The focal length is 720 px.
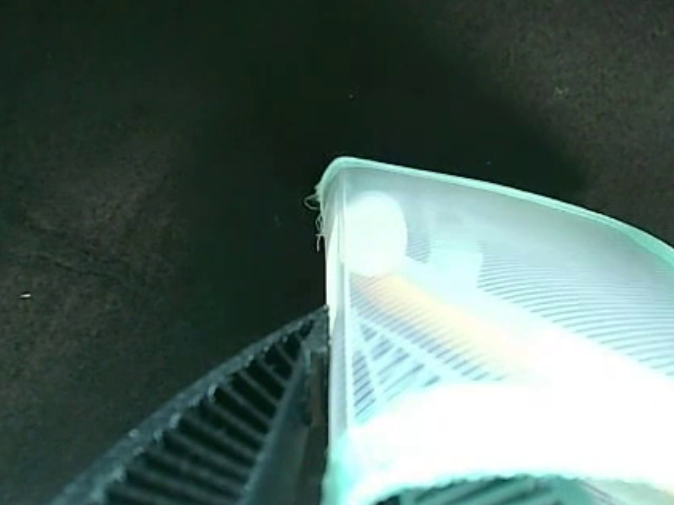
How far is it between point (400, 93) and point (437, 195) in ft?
0.101

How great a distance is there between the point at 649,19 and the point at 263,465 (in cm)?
17.0

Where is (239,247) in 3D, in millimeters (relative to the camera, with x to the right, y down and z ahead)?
(-27, -1, 206)

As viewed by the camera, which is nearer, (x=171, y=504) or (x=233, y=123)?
(x=171, y=504)

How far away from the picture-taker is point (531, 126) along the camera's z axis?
203 millimetres

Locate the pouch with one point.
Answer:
[560, 338]

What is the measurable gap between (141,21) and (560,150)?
0.121 meters

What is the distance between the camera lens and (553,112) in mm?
203

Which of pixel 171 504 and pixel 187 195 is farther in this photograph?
pixel 187 195

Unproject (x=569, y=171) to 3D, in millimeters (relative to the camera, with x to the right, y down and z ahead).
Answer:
(68, -24, 206)

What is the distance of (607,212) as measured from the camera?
209mm

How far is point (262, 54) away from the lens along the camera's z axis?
197 mm

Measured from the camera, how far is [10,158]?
200 mm

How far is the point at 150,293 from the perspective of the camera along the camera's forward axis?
20.7cm

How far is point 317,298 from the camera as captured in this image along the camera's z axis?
0.690ft

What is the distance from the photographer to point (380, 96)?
7.86 inches

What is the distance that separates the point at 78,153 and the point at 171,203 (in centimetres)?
2.7
